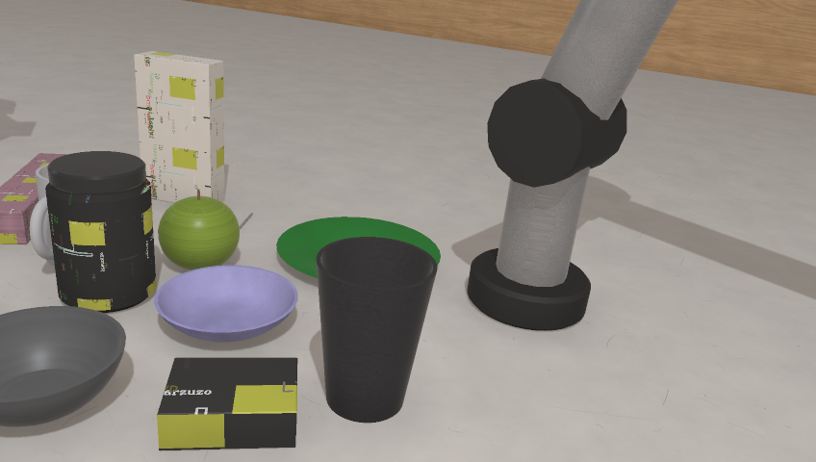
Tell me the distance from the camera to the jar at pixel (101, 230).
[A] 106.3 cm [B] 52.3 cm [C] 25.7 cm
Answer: B
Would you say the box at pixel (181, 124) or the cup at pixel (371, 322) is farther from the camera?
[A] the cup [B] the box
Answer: B
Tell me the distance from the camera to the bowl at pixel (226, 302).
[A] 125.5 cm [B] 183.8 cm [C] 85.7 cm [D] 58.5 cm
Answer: D
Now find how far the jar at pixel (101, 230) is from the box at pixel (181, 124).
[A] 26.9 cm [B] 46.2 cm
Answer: A
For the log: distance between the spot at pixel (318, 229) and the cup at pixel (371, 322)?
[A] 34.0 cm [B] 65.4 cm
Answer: A
